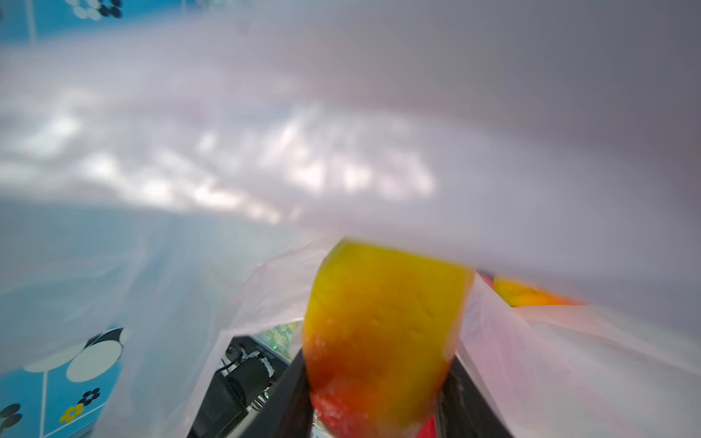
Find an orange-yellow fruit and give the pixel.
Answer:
(531, 295)

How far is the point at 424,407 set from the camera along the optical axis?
6.9 cm

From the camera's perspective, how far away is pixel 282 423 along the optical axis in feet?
0.207

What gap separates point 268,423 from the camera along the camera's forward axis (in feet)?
0.196

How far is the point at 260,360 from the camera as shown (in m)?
0.457

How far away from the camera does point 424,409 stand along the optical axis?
0.069m

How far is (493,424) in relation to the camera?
57 mm

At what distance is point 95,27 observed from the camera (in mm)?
385

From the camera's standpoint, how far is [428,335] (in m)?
0.060

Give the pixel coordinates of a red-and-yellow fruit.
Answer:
(382, 322)
